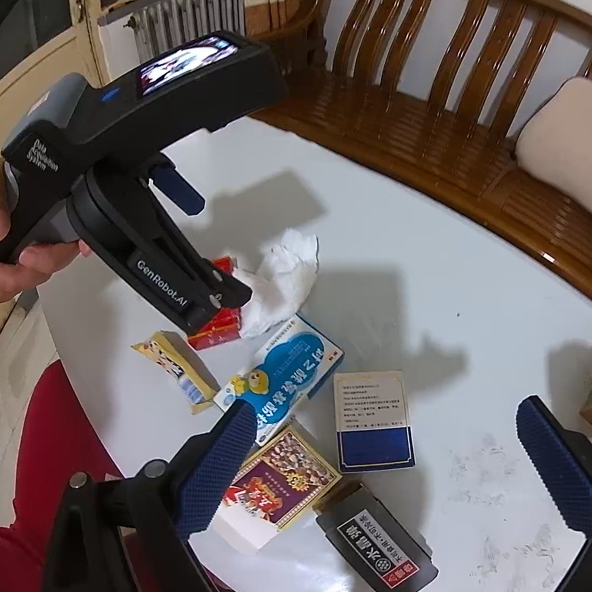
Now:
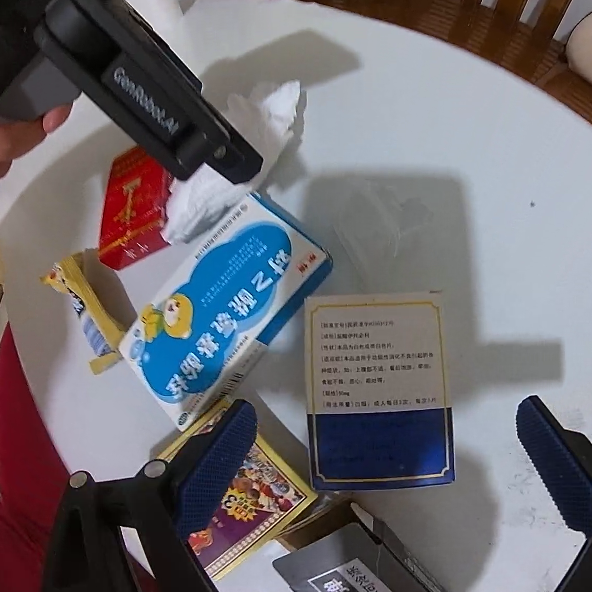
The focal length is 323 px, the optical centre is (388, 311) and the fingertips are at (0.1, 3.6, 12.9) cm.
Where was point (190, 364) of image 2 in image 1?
[268, 408]
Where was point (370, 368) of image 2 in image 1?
[368, 408]
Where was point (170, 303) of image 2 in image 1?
[252, 374]
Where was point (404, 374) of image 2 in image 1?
[385, 410]
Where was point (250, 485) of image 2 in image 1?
[305, 471]
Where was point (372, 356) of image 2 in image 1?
[369, 402]
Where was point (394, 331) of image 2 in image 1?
[379, 390]
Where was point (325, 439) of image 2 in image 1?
[346, 444]
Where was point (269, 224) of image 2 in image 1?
[309, 333]
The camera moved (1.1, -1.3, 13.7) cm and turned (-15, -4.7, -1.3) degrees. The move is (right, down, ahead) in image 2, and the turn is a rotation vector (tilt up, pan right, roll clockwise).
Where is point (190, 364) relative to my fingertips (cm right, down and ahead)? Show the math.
Match in image 1: (268, 408)
Lens distortion: too large to triangulate
Depth by eye ~ 12.5 cm
Right of the camera ~ -9.0 cm
Down from the camera ~ 2.4 cm
From the fingertips = (right, down, depth) - fingertips = (-9.0, 2.4, 12.5) - (0.1, 3.6, 12.9) = (-9.1, -1.2, -0.4) cm
Between the fingers? no
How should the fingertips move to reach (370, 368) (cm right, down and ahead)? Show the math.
Match in image 1: (368, 408)
Lens distortion: too large to triangulate
Depth by eye ~ 13.0 cm
Right of the camera = (x - centre x) * depth / focal length = (370 - 388) * 13.0 / 323 = -0.7 cm
Down from the camera = (y - centre y) * depth / focal length = (368 - 311) * 13.0 / 323 = 2.3 cm
From the fingertips = (right, down, depth) - fingertips = (-0.7, 2.3, 13.0) - (0.1, 3.6, 12.9) = (-0.8, -1.3, 0.1) cm
Between the fingers? maybe
